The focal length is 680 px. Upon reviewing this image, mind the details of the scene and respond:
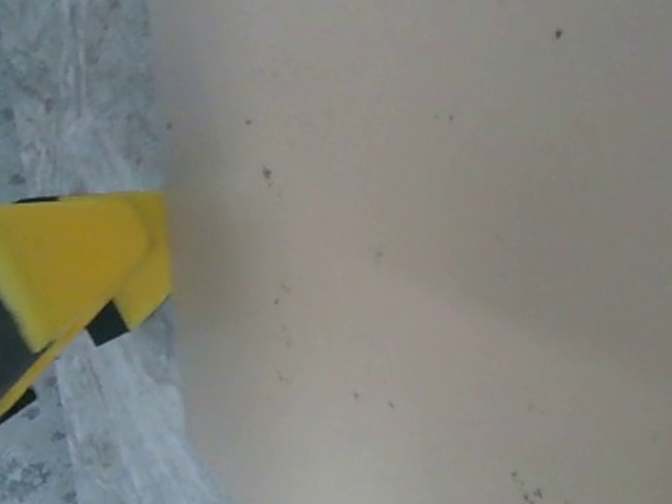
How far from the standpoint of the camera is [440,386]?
0.355 ft

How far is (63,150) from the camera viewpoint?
0.442 meters

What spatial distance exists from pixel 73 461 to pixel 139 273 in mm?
358

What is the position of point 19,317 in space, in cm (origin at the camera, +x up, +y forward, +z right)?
(-1.5, 15.6, -6.9)

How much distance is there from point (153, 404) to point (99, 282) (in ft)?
0.749

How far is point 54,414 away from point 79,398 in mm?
139

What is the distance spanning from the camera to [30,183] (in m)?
0.525

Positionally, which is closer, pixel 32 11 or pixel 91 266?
pixel 91 266

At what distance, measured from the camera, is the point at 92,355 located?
0.464 m

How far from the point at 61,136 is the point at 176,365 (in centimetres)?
18.4

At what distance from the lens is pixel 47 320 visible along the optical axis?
158mm

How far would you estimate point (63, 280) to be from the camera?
0.530 ft

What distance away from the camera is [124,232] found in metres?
0.172

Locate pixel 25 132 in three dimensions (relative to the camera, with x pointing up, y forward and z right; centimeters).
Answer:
(8.3, 51.1, -21.9)

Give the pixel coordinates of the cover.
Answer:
[540, 237]

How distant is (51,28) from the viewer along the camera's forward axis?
420 millimetres
